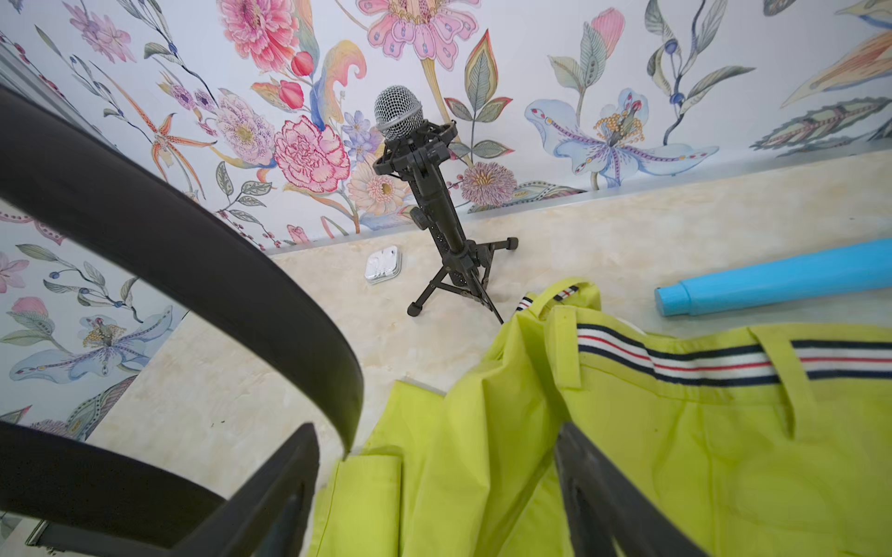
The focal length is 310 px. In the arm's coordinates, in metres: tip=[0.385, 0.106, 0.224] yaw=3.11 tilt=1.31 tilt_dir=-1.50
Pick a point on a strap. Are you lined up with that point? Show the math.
Strap: at (803, 418)
Where the gripper would land if lowered straight down: (545, 555)
Gap right in the picture ≈ 0.156 m
Gap up in the picture ≈ 0.036 m
Picture right, in the arm's axes = (cos(yaw), sin(yaw)) = (cos(3.11), sin(3.11)) = (-1.000, 0.032)
Picture up, in the arm's axes = (-sin(yaw), cos(yaw)) = (-0.032, -1.000)
Move = gap right × picture right + gap up × picture up = 0.156 × (-1.000, 0.032) + 0.036 × (-0.032, -1.000) = (-0.157, -0.031) m
Goal = tip + move = (0.385, 0.106) + (-0.157, -0.031) = (0.228, 0.075) m
Length of the move = √((-0.157)² + (-0.031)²) = 0.160 m
Lined up (within 0.02 m)? 0.160 ≥ 0.02, so no
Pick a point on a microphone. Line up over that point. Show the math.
Microphone: at (401, 128)
Where the gripper would land if lowered straight down: (545, 555)
Gap right in the picture ≈ -0.039 m
Gap up in the picture ≈ 0.276 m
Picture right, in the arm's axes = (cos(yaw), sin(yaw)) = (cos(3.11), sin(3.11)) = (-1.000, 0.032)
Picture up, in the arm's axes = (-sin(yaw), cos(yaw)) = (-0.032, -1.000)
Move = gap right × picture right + gap up × picture up = -0.039 × (-1.000, 0.032) + 0.276 × (-0.032, -1.000) = (0.030, -0.277) m
Goal = tip + move = (0.385, 0.106) + (0.030, -0.277) = (0.415, -0.171) m
Length of the move = √(0.030² + (-0.277)²) = 0.279 m
Already lined up (within 0.02 m)? 0.279 ≥ 0.02, so no
